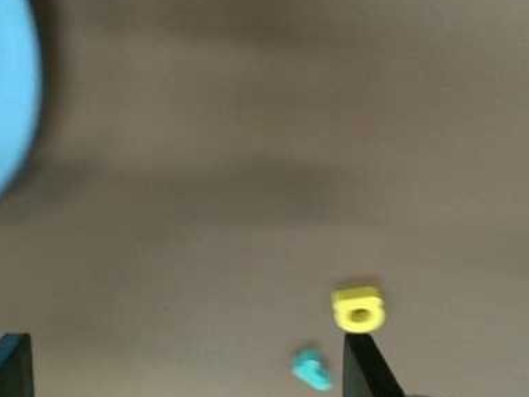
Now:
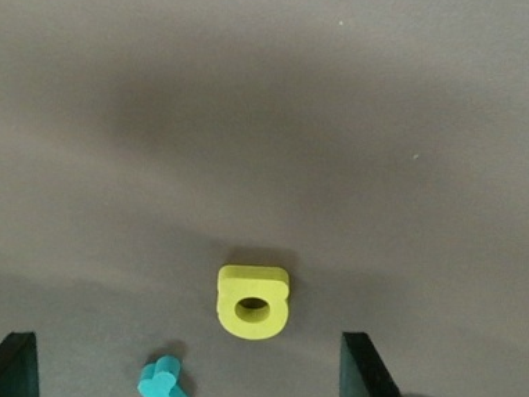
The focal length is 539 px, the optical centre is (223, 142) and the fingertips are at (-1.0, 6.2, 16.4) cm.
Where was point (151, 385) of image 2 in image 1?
[302, 368]
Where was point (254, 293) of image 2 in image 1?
[358, 306]
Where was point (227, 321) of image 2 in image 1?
[343, 324]
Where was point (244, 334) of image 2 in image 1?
[357, 329]
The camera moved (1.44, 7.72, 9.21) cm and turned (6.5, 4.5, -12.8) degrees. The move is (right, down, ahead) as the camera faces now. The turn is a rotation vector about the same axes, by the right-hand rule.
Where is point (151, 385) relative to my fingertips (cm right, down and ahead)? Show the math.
Match in image 1: (302, 368)
Lens distortion: small
Without the rotation = (302, 368) rotated by (-6.5, -4.5, 12.8) degrees = (201, 450)
Shift in y = 450 − 385 = 65 px
Pixels from centre = 450 − 142 = 308 px
Depth = (focal length × move down − pixels from centre × move ahead) / shift = (539 × 7.72 − 308 × 9.21) / 65 = (4161.08 − 2836.68) / 65 = 1324.4 / 65 = 20.4 cm
Right of the camera = (x − centre x) × depth / focal length = (151 − 223) × 20.4 / 539 = -2.7 cm
Down from the camera = (y − centre y) × depth / focal length = (385 − 142) × 20.4 / 539 = 9.2 cm
From the fingertips = (right, down, depth) − fingertips = (-2.7, 9.2, 20.4) − (-1.0, 6.2, 16.4) = (-1.7, 3.0, 4.0) cm
Would closing now pinch that exact spot? no
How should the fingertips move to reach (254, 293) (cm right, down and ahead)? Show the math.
Match in image 1: (358, 306)
Lens distortion: small
Without the rotation = (358, 306) rotated by (-6.5, -4.5, 12.8) degrees = (272, 395)
Shift in y = 395 − 293 = 102 px
Pixels from centre = 395 − 142 = 253 px
Depth = (focal length × move down − pixels from centre × move ahead) / shift = (539 × 7.72 − 253 × 9.21) / 102 = (4161.08 − 2330.13) / 102 = 1830.95 / 102 = 18.0 cm
Right of the camera = (x − centre x) × depth / focal length = (254 − 223) × 18.0 / 539 = 1.0 cm
Down from the camera = (y − centre y) × depth / focal length = (293 − 142) × 18.0 / 539 = 5.0 cm
From the fingertips = (right, down, depth) − fingertips = (1.0, 5.0, 18.0) − (-1.0, 6.2, 16.4) = (2.0, -1.2, 1.6) cm
Would closing now pinch that exact spot? no
